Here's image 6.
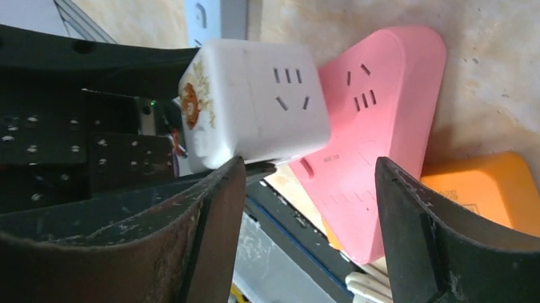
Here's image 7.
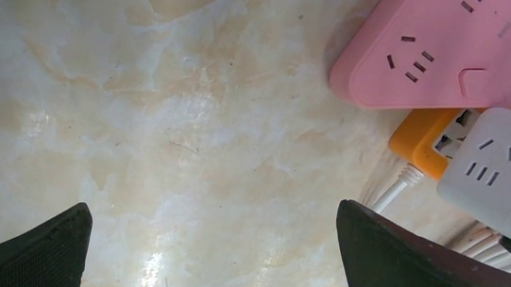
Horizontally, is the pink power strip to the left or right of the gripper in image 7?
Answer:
right
